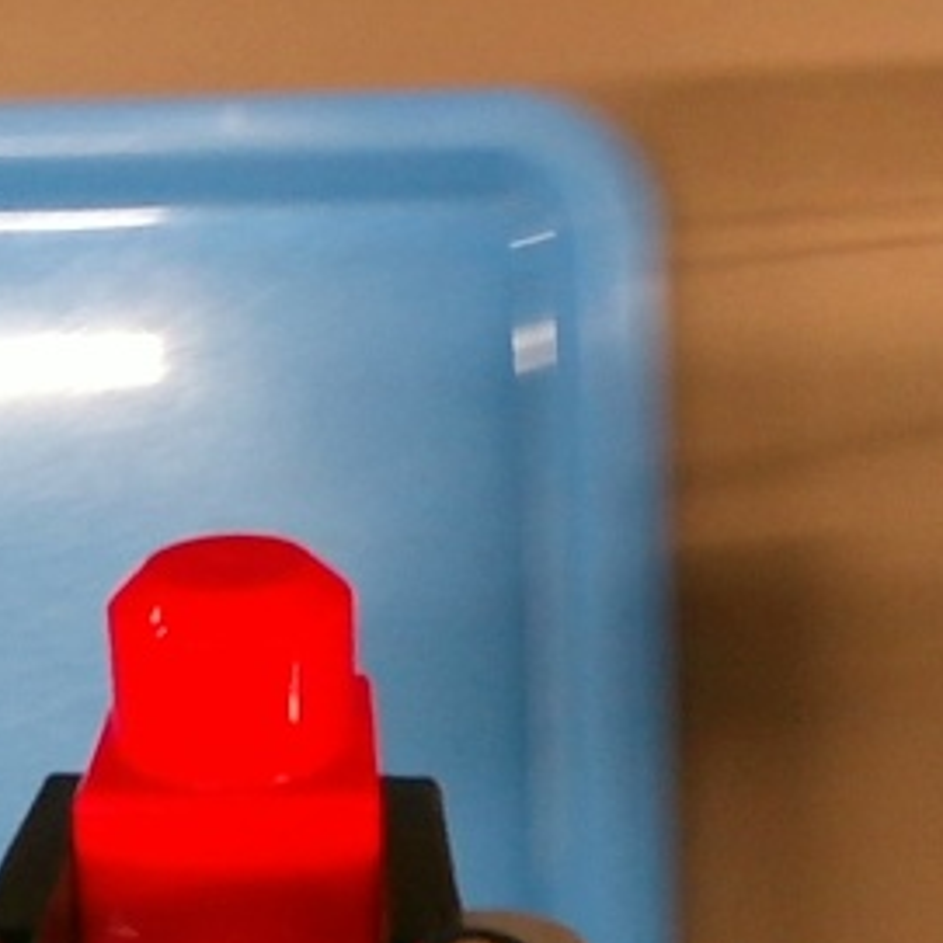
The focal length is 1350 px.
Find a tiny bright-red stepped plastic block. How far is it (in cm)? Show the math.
Position in the image: (227, 871)
Endpoints: (71, 831), (384, 823)
Span in pixels = sqrt((384 - 71)**2 + (831 - 823)**2) = 313 px
Physical span ~ 3.1 cm
Distance = focal length * physical span / span in pixels = 1350 * 3.1 / 313 = 13.4 cm
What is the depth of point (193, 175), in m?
0.344
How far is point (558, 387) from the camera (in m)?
0.350
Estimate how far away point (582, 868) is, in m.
0.344
